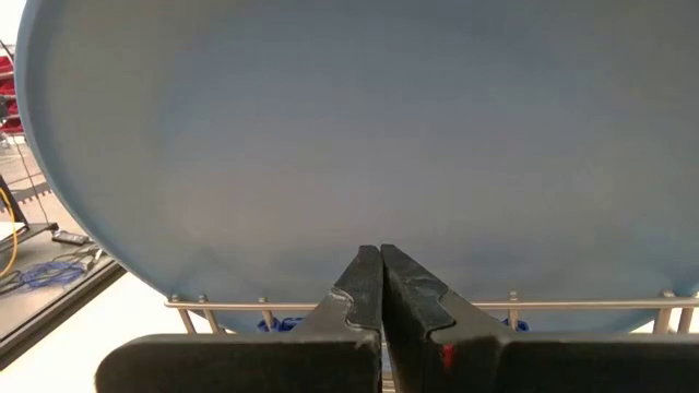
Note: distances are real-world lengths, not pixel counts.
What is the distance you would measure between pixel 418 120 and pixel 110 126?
10.8cm

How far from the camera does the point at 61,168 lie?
13.1cm

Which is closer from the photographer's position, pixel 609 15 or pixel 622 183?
pixel 609 15

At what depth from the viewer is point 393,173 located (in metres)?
0.133

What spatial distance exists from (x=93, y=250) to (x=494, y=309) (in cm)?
279.2

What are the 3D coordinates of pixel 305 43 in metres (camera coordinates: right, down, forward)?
(-0.014, -0.047, 0.105)

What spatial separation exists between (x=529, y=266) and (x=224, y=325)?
153mm

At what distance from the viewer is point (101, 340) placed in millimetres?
351

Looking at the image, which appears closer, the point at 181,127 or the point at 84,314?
the point at 181,127

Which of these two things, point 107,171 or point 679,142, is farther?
point 107,171

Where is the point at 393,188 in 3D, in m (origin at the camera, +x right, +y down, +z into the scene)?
(0.016, -0.004, 0.136)

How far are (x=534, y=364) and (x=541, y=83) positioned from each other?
9.6cm

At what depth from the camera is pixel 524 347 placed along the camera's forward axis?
0.118 ft

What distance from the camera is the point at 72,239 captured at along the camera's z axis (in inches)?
96.92

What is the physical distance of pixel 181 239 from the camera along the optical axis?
0.159 meters

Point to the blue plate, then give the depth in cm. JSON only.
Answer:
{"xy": [350, 130], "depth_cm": 12.4}

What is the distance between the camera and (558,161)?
4.84 inches

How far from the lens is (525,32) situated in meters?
0.098
